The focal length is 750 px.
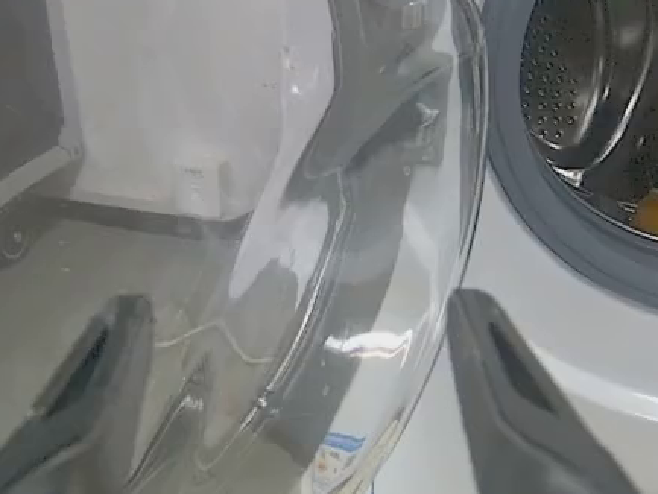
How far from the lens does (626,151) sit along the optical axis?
86.3 cm

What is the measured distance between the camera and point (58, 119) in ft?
0.738

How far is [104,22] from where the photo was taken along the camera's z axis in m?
0.229

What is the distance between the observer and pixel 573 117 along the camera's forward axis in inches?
33.80

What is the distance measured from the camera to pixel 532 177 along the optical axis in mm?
514

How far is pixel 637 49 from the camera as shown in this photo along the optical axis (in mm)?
808

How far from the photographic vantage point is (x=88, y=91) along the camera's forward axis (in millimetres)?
230

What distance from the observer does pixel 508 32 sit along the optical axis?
0.473m
